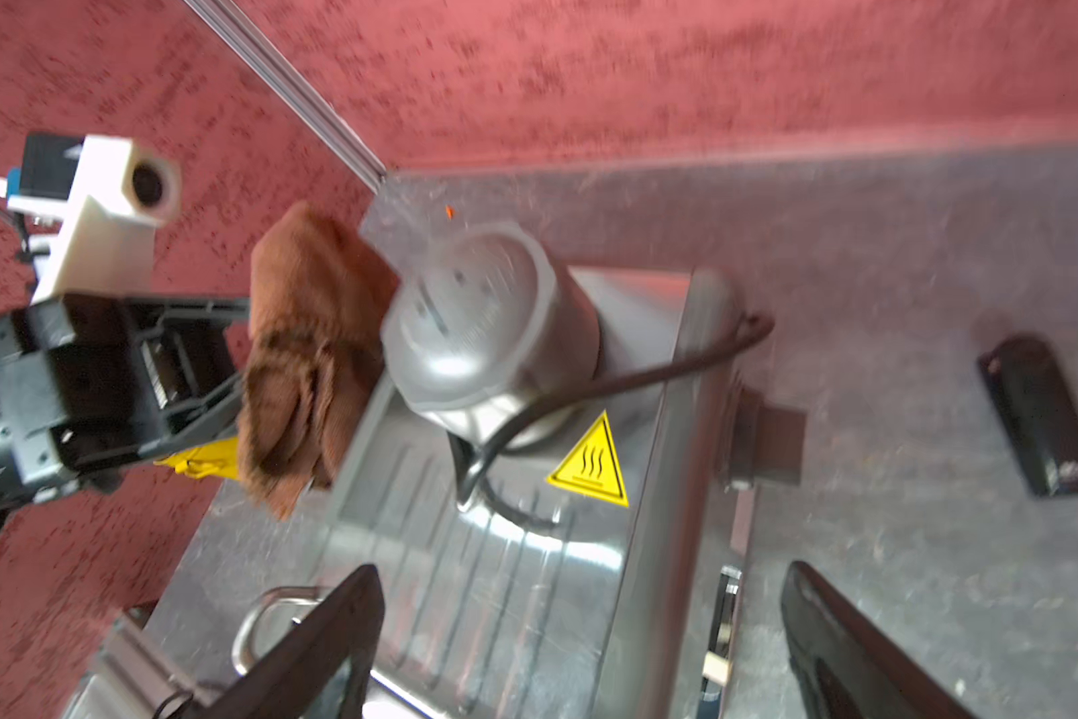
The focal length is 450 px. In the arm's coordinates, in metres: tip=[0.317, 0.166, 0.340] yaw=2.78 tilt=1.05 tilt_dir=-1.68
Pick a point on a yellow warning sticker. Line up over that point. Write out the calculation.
Yellow warning sticker: pixel (589, 472)
Spot straight below the gripper: (650, 605)
Error right in the image ≈ -0.018 m
Error up in the image ≈ 0.039 m
Image right, in the arm's axes = (cos(yaw), sin(yaw)) = (cos(2.78), sin(2.78)) = (-0.935, 0.354)
Image up, in the arm's axes = (-sin(yaw), cos(yaw)) = (-0.354, -0.935)
Move = error right · image right + error up · image up = -0.018 · (-0.935, 0.354) + 0.039 · (-0.354, -0.935) = (0.003, -0.043) m
Target = tip + move = (0.317, 0.166) + (0.003, -0.043) = (0.320, 0.123) m
Length of the move = √(0.003² + (-0.043)²) = 0.043 m
Lined up already (within 0.02 m)? 0.043 ≥ 0.02, so no
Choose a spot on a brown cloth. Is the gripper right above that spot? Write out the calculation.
Brown cloth: pixel (325, 285)
Spot straight below the gripper: (650, 605)
Error right in the image ≈ -0.125 m
Error up in the image ≈ 0.114 m
Image right, in the arm's axes = (cos(yaw), sin(yaw)) = (cos(2.78), sin(2.78)) = (-0.935, 0.354)
Image up, in the arm's axes = (-sin(yaw), cos(yaw)) = (-0.354, -0.935)
Move = error right · image right + error up · image up = -0.125 · (-0.935, 0.354) + 0.114 · (-0.354, -0.935) = (0.077, -0.151) m
Target = tip + move = (0.317, 0.166) + (0.077, -0.151) = (0.394, 0.015) m
Length of the move = √(0.077² + (-0.151)²) = 0.169 m
Lined up (within 0.02 m)? 0.169 ≥ 0.02, so no
